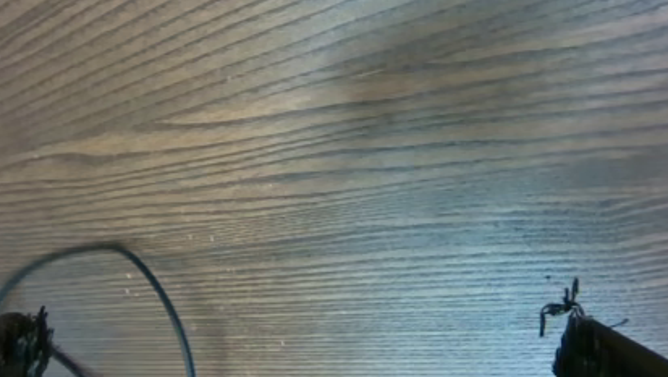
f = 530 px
(1) What is the distance between the camera and point x=314, y=31? Roughly is fine. Don't use digits.
Solution: Twenty-three centimetres.
(2) What is the distance between the camera and point x=332, y=146? Roughly is fine. Don't use digits.
Solution: Twenty-five centimetres.
(3) What is the distance between the camera and point x=173, y=135? Roughly is fine. Don't use digits.
Solution: Twenty-seven centimetres.
(4) What is the distance between the camera and point x=46, y=292? Roughly is fine. Don't use digits.
Solution: Thirty-three centimetres.
(5) What is the distance between the camera and point x=177, y=60? Roughly is fine. Don't use digits.
Solution: Twenty-five centimetres.
(6) What is the distance between the camera and point x=492, y=178? Roughly is fine. Don't use digits.
Solution: Twenty-three centimetres.
(7) How far is point x=314, y=31 away from point x=492, y=178? Roughly is fine. Don't use digits.
Solution: Ten centimetres.
(8) How far is point x=325, y=75 from me, looking through this camera? Roughly is fine. Don't use digits.
Solution: Twenty-four centimetres.
